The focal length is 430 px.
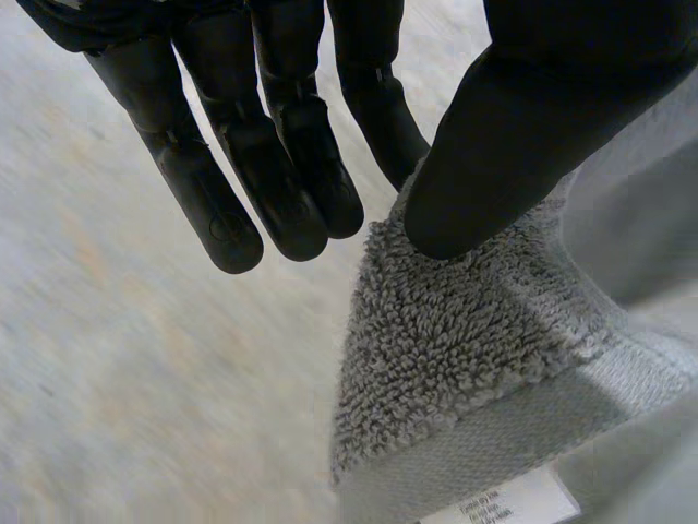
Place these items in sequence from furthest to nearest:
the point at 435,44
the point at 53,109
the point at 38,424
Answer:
the point at 435,44 > the point at 53,109 > the point at 38,424

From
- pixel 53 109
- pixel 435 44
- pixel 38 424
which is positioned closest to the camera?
pixel 38 424

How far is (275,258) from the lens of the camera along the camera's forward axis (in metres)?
0.548

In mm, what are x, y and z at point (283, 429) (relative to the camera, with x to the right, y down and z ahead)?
(-77, 189, 493)

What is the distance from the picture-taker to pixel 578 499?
52.0cm

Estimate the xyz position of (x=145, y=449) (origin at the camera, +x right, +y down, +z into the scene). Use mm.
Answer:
(-225, 202, 468)

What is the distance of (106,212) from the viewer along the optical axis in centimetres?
53.3

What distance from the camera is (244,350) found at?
0.511m

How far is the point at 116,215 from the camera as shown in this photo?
53.4cm

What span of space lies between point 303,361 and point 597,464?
0.391m

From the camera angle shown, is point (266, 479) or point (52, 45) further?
point (52, 45)

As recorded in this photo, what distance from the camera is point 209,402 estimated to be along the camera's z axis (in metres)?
0.490

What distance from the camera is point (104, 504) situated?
0.448 meters

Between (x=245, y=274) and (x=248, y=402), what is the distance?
15.3cm

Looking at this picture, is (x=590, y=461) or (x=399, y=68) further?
(x=399, y=68)

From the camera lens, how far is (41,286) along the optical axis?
1.637ft

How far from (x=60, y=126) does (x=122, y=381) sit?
345 mm

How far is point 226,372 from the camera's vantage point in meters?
0.501

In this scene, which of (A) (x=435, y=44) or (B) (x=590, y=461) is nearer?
(B) (x=590, y=461)

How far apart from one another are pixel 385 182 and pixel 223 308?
27.7cm

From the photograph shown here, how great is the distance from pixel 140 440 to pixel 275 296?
218 mm

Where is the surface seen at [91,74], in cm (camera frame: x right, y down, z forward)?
(-35.7, -26.3, 58.5)

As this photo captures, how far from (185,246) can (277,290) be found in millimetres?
128
